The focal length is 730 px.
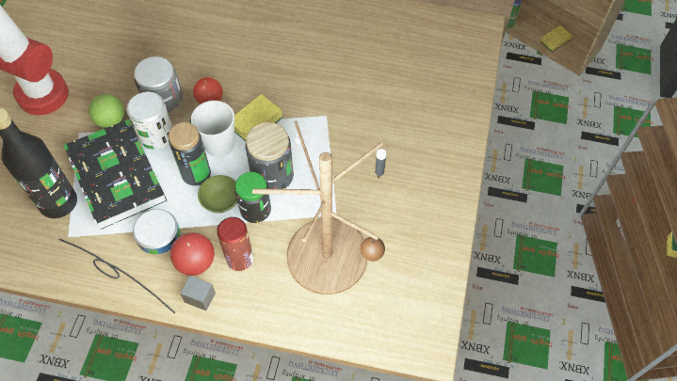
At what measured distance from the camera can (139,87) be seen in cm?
153.1

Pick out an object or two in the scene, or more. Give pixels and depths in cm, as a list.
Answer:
- sponge (256, 115): 155.6 cm
- block (198, 293): 134.7 cm
- jar (159, 80): 151.9 cm
- bottle (34, 167): 131.6 cm

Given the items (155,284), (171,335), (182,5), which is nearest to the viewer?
(155,284)

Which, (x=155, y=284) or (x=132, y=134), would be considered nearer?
(x=155, y=284)

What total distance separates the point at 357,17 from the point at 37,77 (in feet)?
2.348

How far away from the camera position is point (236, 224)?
132.0cm

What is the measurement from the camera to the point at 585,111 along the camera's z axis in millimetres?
2655

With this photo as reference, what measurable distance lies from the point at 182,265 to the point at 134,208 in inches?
7.18

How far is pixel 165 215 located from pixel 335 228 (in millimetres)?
331

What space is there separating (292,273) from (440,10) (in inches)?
29.84

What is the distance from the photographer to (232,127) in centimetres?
146.8

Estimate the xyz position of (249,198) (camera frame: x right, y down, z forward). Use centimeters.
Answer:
(-16.7, 1.6, 137.9)

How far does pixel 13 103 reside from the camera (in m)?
1.605

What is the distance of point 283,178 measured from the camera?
1461 mm

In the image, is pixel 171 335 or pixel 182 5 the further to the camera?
pixel 171 335

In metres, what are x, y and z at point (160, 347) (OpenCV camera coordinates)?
(-0.532, 0.470, 2.231)

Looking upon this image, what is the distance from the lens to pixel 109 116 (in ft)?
5.019

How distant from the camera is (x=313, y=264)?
1.412m
